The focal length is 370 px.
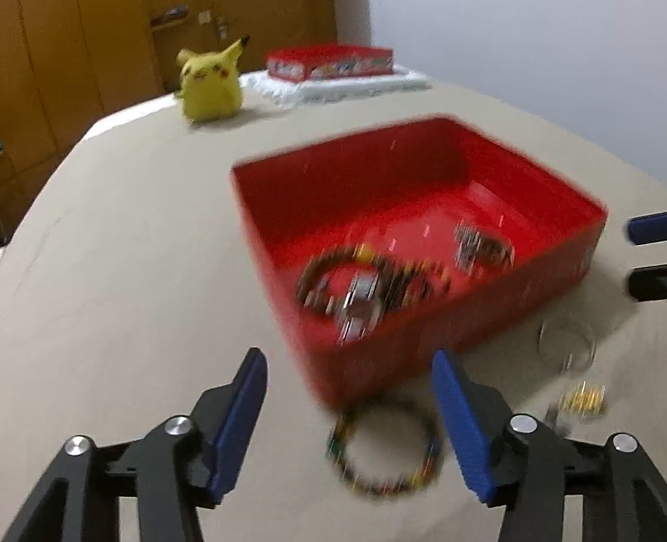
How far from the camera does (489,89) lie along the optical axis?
129.4cm

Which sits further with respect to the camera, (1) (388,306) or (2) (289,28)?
(2) (289,28)

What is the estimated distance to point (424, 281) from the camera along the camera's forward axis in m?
0.277

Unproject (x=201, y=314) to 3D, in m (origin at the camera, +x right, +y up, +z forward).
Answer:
(-0.105, -0.035, 0.274)

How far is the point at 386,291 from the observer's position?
26.3 centimetres

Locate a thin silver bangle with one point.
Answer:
(567, 346)

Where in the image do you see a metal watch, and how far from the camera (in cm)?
(359,304), 25.0 cm

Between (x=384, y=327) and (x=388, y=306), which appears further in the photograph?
(x=388, y=306)

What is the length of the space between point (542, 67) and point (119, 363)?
55.57 inches

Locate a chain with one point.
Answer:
[480,245]

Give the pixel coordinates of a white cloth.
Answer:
[340, 89]

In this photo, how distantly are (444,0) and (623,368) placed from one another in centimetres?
170.8

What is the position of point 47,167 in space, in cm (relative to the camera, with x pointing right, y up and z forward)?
(-174.7, 60.3, 164.3)

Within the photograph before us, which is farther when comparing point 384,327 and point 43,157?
point 43,157

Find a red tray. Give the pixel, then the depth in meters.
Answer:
(409, 349), 0.192 meters

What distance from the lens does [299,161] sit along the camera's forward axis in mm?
344

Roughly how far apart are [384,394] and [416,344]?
0.041m

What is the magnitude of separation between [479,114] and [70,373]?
69.5 centimetres

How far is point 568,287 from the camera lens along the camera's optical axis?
0.247m

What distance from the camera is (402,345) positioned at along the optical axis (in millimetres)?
186

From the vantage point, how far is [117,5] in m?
1.291

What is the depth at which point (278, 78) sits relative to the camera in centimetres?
78.6

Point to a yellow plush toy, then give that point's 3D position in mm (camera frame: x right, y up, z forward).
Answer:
(210,85), at (-233, 344, 592)
